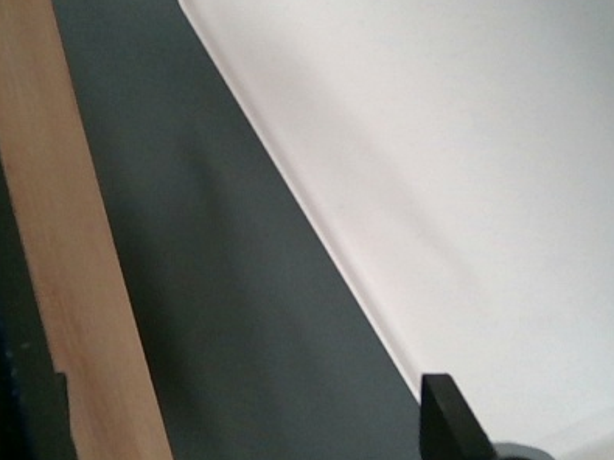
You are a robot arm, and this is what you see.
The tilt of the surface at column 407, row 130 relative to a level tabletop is 0°.
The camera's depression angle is 76°.
